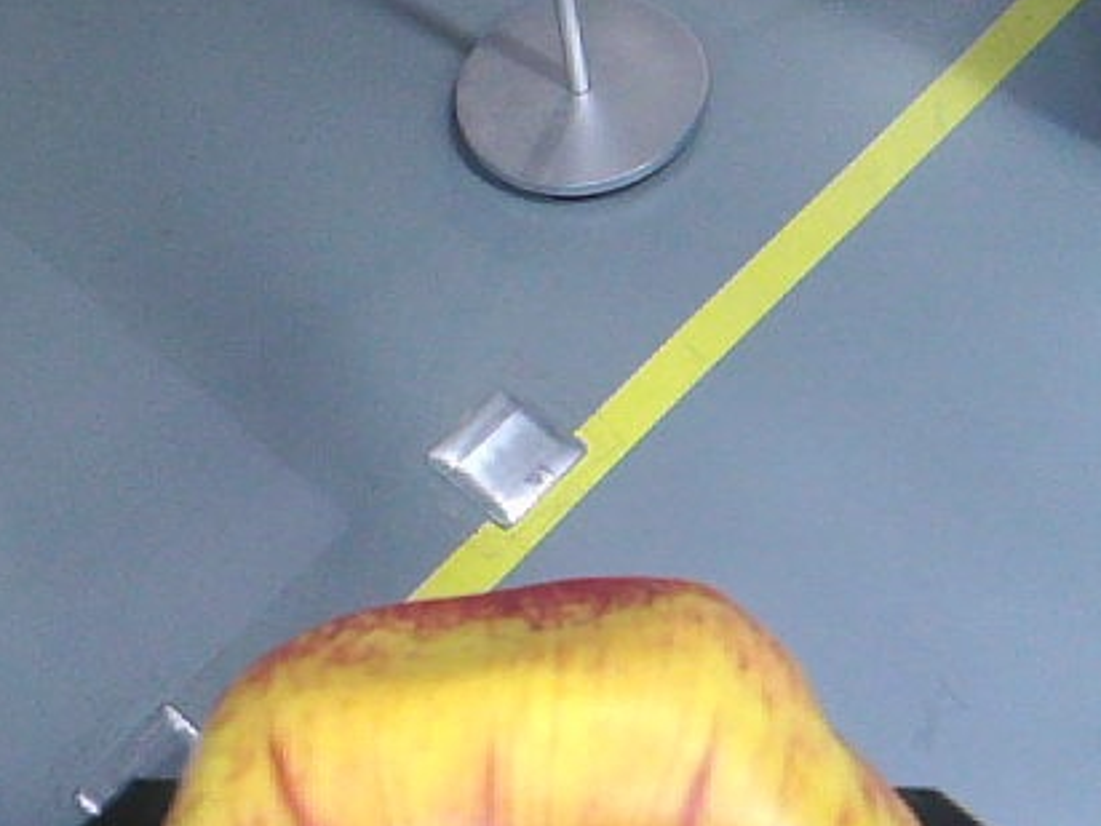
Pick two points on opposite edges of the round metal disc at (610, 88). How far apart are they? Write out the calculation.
Physical size ≈ 28.0 cm
Edges: (459, 130), (707, 62)
Size in pixels = √((707 − 459)² + (130 − 62)²) = 257 px
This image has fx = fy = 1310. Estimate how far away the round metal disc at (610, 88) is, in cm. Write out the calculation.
Depth = focal length × physical size / size in pixels = 1310 × 28.0 / 257 = 142.7 cm
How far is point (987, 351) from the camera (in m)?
1.279
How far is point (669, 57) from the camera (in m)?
1.461
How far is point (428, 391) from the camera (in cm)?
134.1
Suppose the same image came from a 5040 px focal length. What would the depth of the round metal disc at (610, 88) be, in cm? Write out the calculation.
Depth = focal length × physical size / size in pixels = 5040 × 28.0 / 257 = 549.1 cm
